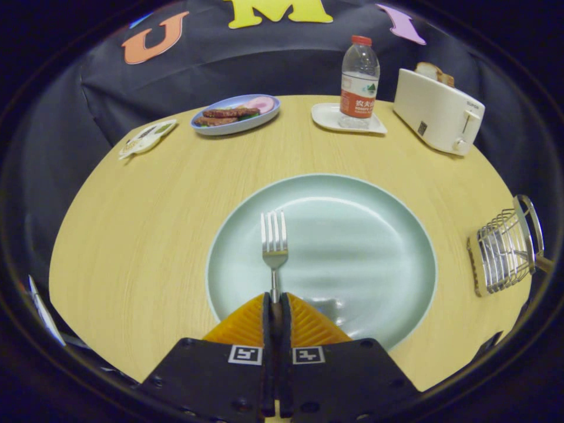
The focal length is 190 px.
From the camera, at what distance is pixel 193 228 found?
209 mm

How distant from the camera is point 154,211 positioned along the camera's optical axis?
232 mm

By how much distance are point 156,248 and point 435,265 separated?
1.011 feet

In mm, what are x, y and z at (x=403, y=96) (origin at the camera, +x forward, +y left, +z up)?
(288, -288, 314)

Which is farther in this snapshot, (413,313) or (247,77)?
(247,77)

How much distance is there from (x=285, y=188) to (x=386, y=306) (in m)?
0.173

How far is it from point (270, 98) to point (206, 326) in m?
0.528

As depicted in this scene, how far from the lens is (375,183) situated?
0.765ft

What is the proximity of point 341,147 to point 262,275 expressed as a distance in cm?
25.6

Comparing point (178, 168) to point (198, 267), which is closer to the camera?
point (198, 267)

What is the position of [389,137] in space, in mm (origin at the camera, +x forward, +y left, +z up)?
(308, -217, 173)

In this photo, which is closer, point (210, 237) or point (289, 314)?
point (289, 314)

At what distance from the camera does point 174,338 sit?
12.4cm

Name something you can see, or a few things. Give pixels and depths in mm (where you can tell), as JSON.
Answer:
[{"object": "wire cutlery holder", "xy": [504, 249]}, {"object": "metal fork", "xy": [274, 244], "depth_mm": 182}, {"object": "small white packet", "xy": [147, 138], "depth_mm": 384}, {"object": "white toaster", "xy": [438, 110]}, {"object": "round wooden table", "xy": [145, 223], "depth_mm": 220}, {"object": "water bottle", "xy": [359, 79]}]

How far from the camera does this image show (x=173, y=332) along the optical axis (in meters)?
0.129

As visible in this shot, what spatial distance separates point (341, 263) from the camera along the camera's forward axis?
0.544ft

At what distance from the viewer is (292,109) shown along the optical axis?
1.342ft

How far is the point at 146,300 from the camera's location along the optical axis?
5.93 inches
